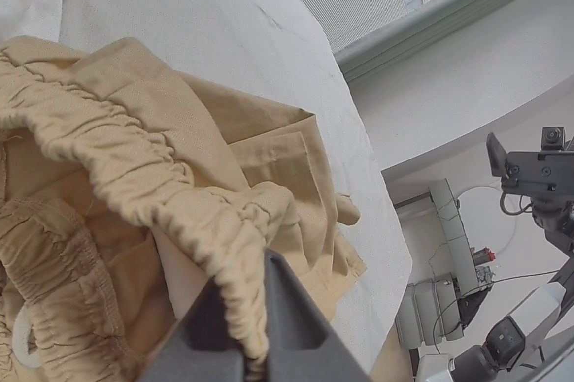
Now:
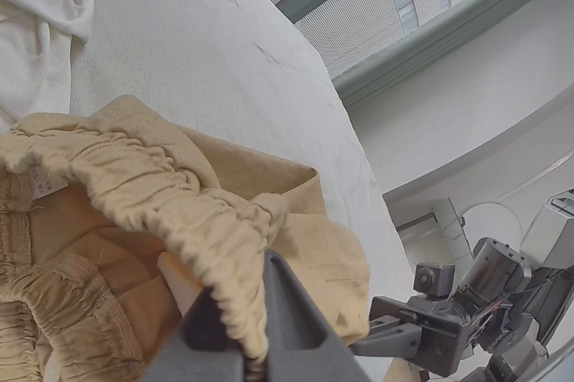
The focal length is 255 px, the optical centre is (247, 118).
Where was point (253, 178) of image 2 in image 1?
[250, 126]
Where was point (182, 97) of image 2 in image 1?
[180, 44]
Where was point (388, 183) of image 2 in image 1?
[386, 160]
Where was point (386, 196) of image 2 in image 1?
[384, 172]
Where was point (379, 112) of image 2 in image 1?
[379, 89]
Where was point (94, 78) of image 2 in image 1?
[87, 15]
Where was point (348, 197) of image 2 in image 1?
[348, 166]
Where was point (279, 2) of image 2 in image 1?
out of view
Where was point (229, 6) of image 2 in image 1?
out of view
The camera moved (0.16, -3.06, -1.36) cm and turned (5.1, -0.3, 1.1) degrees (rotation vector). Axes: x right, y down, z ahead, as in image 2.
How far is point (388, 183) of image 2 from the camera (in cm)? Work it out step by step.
Match in image 1: (386, 160)
Lens distortion: too large to triangulate
Depth by eye ≈ 180.2 cm
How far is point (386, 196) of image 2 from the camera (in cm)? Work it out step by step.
Match in image 1: (384, 172)
Lens distortion: too large to triangulate
Depth by eye ≈ 186.5 cm
